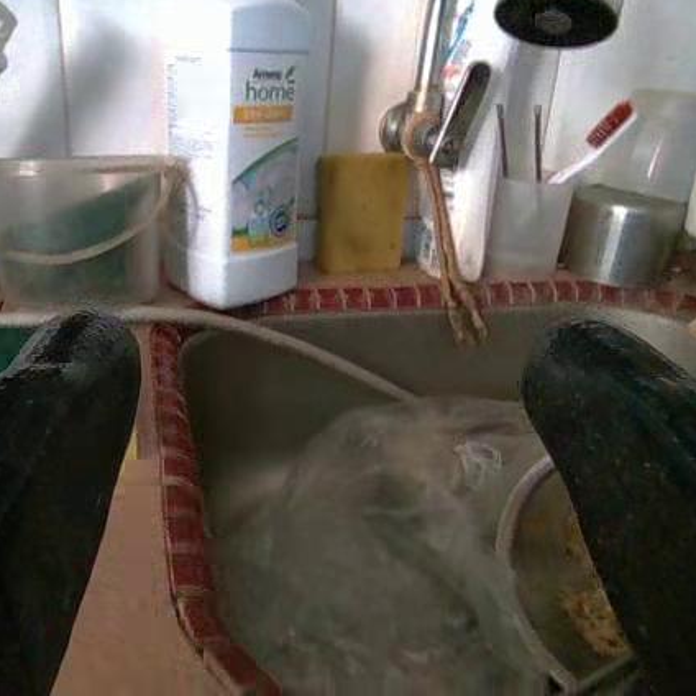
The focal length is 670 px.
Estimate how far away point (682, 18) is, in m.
0.530
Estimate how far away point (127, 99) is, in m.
0.464
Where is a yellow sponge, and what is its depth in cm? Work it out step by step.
Location: (363, 210)
Edge pixels: (361, 274), (364, 154)
Size in the image = √((364 − 361)² + (274 − 154)²) = 120 px
Real size ≈ 9.0 cm
Distance from the camera = focal length × real size / size in the image = 670 × 9.0 / 120 = 50.2 cm
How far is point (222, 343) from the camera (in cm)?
42.7
